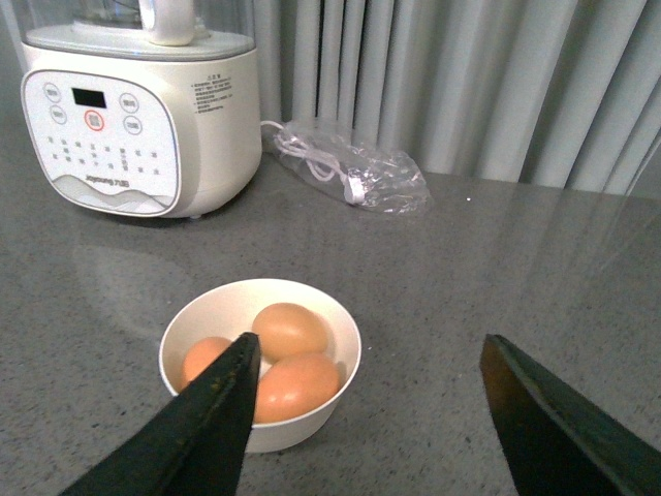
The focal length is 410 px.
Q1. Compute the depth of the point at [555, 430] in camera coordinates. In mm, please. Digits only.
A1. 71

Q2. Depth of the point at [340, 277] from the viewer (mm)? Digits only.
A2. 391

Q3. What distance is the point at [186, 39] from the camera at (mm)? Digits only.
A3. 367

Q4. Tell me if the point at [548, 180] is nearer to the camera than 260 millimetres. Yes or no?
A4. No.

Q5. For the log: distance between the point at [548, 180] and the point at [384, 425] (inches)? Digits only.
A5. 21

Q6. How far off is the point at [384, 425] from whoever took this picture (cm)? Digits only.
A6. 26

